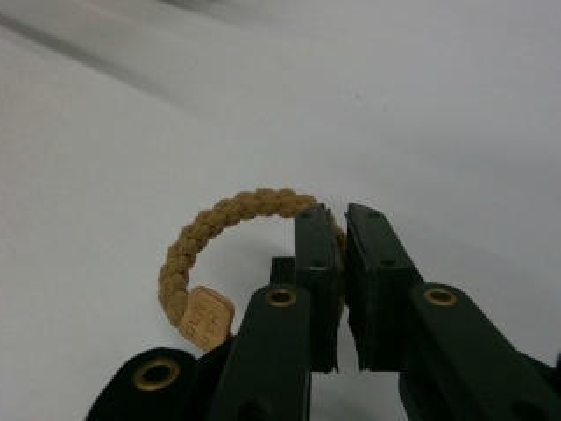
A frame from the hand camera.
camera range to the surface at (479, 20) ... 21 cm
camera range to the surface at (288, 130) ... 18 cm
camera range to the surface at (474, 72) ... 19 cm
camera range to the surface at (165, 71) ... 22 cm
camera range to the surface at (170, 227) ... 16 cm
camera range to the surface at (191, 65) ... 22 cm
